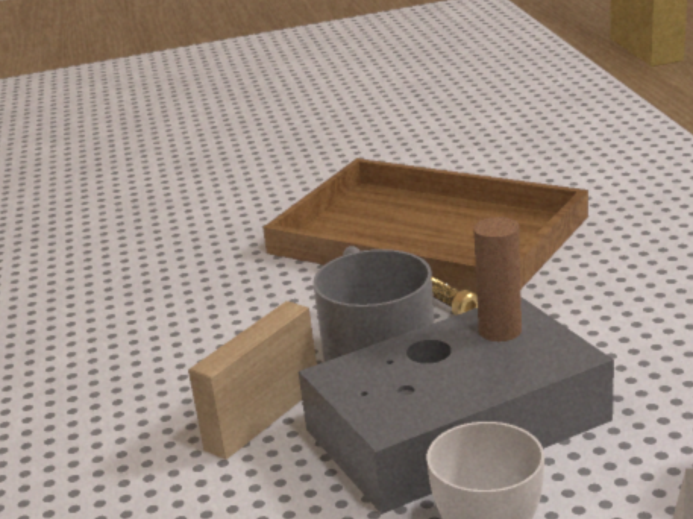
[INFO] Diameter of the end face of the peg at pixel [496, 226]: 2.4 cm
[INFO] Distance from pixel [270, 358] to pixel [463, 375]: 11.3 cm
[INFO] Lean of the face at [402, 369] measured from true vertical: 90°
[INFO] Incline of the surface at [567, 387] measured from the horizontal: 90°
